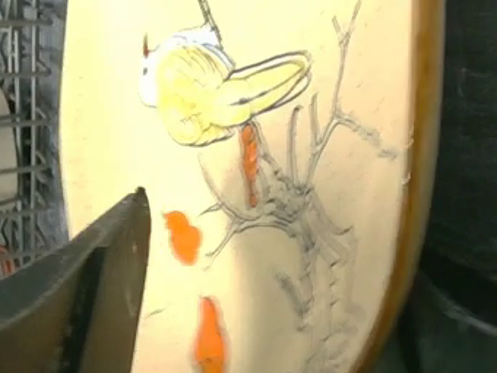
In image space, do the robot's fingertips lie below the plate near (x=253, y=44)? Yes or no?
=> Yes
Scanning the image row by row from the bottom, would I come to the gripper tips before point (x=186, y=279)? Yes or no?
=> No
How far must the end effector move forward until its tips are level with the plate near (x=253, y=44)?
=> About 3.0 cm
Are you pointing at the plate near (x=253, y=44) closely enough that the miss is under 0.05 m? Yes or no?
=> Yes
